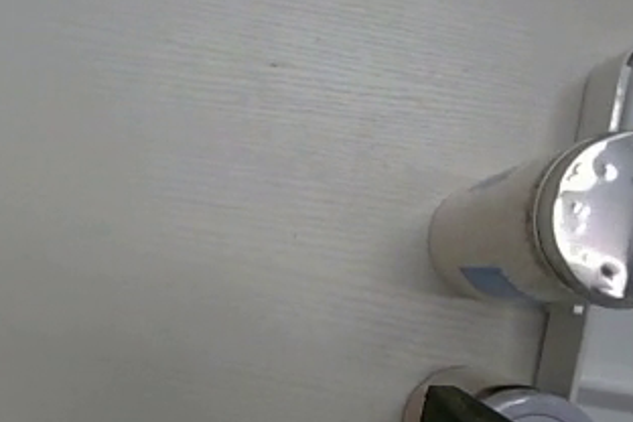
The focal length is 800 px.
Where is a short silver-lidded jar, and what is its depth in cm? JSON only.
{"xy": [609, 222], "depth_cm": 25.5}
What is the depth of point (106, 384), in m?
0.41
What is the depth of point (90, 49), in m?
0.40
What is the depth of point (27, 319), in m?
0.40
